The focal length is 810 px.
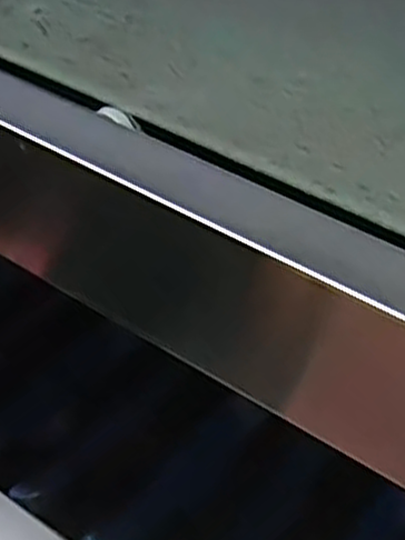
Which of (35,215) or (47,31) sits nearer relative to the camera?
(47,31)

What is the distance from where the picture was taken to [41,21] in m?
0.518

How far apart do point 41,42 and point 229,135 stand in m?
0.149

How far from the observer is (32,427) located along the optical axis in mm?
867

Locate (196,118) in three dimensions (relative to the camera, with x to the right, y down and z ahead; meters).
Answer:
(-0.003, -0.081, 0.441)

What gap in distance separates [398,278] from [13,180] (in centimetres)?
53.1

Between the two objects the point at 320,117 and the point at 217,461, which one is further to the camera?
the point at 217,461

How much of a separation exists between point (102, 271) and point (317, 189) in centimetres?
39.8

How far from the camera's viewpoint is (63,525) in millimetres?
774

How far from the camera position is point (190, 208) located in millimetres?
375

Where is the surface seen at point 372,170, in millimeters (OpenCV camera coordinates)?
(86, -50, 409)

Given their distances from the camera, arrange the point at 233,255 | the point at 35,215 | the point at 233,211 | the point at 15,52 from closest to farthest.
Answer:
1. the point at 233,211
2. the point at 15,52
3. the point at 233,255
4. the point at 35,215

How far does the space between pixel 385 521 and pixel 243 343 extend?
217 mm

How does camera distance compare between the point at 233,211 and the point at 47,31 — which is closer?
the point at 233,211

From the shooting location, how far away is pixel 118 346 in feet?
2.881

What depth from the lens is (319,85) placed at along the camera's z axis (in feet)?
1.580

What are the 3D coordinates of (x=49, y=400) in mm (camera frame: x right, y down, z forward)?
(-166, 143, 877)

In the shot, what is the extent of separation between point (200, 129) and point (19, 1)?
0.605ft

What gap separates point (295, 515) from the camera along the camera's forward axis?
73.5 centimetres

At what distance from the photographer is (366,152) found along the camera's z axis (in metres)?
0.420

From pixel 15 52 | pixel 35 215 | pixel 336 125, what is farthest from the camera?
pixel 35 215

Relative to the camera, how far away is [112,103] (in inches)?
17.71

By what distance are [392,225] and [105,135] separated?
0.494 ft
